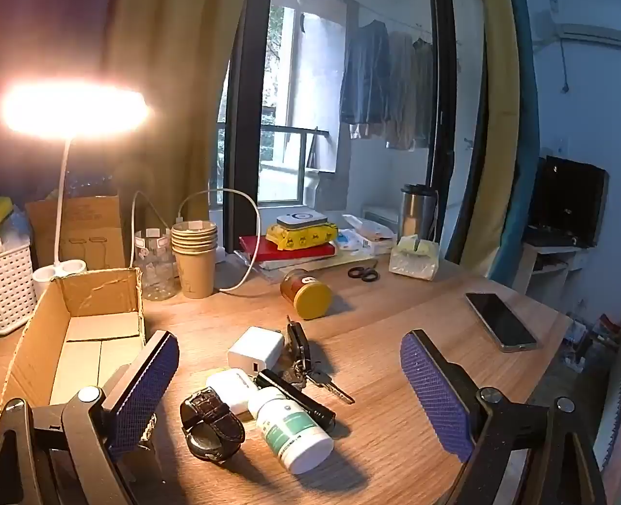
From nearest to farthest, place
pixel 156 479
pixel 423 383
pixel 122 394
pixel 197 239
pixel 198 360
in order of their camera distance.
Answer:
1. pixel 122 394
2. pixel 423 383
3. pixel 156 479
4. pixel 198 360
5. pixel 197 239

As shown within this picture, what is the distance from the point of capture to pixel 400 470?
0.637 feet

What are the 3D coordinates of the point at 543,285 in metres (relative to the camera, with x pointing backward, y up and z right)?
(-1.080, -0.156, 1.091)

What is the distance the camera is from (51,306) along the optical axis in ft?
0.812

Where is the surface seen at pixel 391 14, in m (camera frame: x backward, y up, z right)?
(-1.398, 1.491, 0.545)

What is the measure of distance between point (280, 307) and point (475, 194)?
1002 mm

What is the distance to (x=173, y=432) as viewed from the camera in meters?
0.210

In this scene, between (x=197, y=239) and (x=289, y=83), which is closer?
(x=197, y=239)

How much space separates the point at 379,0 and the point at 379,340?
2087mm

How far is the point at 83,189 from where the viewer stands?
1.252ft

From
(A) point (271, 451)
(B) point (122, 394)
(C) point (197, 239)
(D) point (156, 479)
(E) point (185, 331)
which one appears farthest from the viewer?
(C) point (197, 239)

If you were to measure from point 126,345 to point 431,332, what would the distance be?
1.314ft

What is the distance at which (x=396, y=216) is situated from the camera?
2366mm

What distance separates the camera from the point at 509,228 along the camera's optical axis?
3.094 feet

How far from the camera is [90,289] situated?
310 mm

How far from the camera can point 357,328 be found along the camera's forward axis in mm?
406

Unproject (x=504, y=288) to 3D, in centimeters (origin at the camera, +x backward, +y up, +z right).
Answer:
(-53.0, -7.6, 40.8)

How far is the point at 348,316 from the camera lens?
0.434m

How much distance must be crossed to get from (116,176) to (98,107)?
0.828 feet

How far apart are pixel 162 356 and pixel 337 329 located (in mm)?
327

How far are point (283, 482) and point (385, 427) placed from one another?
11.1 cm

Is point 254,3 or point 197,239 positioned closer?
point 197,239
